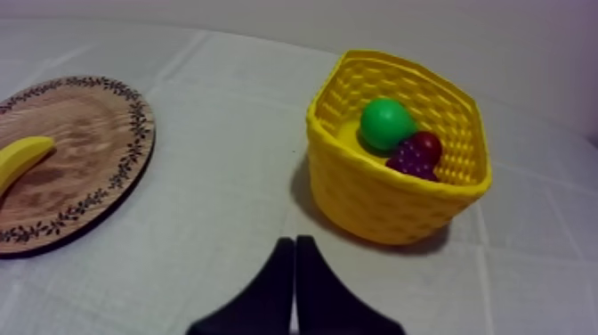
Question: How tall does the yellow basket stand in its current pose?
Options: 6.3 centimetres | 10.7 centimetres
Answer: 10.7 centimetres

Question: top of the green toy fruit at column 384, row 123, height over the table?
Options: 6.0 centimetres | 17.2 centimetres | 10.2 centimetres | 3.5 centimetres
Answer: 6.0 centimetres

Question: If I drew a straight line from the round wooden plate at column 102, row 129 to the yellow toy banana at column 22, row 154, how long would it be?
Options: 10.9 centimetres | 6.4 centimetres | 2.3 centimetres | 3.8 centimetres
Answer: 10.9 centimetres

